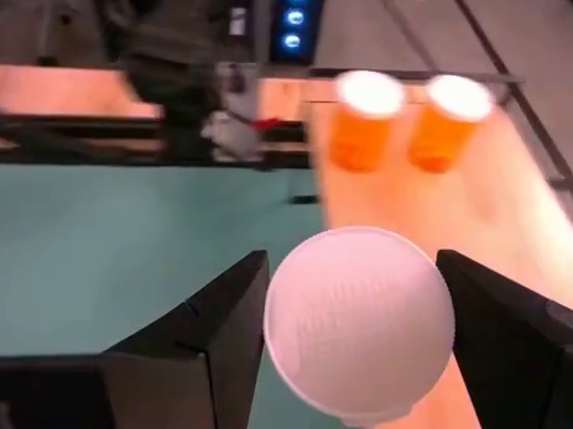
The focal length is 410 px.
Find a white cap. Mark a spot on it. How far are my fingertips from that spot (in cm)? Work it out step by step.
Where the fingertips would meet: pixel (365, 274), depth ≈ 10.9 cm
White cap: pixel (358, 318), depth ≈ 9.3 cm
Forward = object depth − fingertip depth = 9.3 − 10.9 = -1.6 cm
Right of the fingertips ≈ -0.3 cm
Down from the fingertips ≈ 0.7 cm
Total distance = √(forward² + right² + down²) = √((-1.6)² + (-0.3)² + 0.7²) = 1.8 cm
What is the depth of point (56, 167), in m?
0.443
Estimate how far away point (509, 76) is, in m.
2.128
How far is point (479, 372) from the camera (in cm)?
8.6
